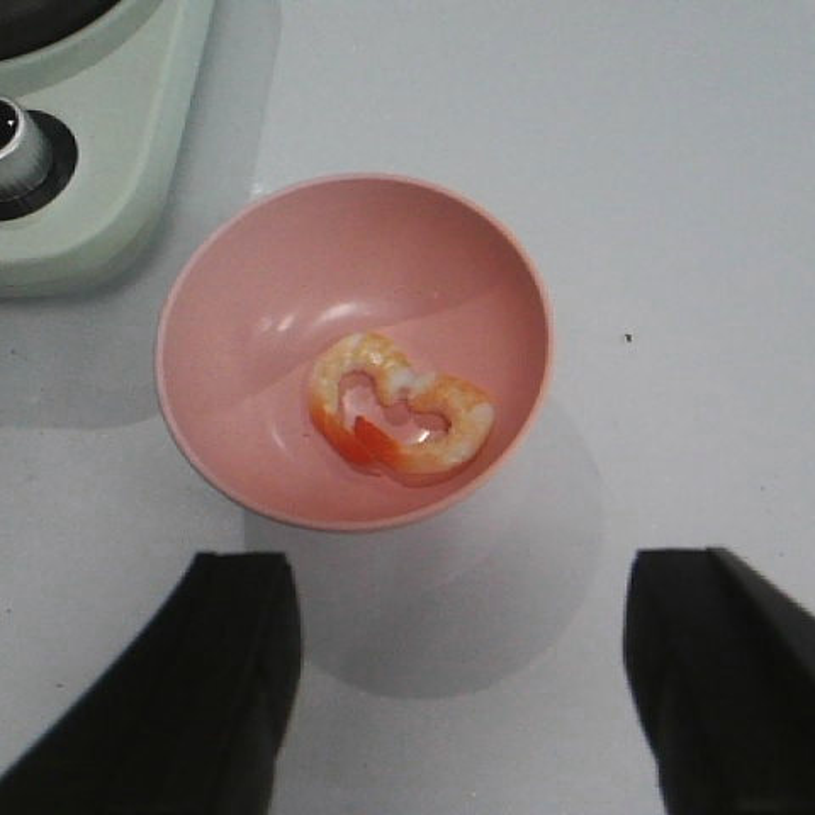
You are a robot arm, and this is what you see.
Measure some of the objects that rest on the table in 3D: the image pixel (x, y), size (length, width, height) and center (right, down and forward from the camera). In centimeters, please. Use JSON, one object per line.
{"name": "pink bowl", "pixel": [306, 265], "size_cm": [13.0, 11.9, 5.8], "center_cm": [-1.6, -1.7, 31.3]}

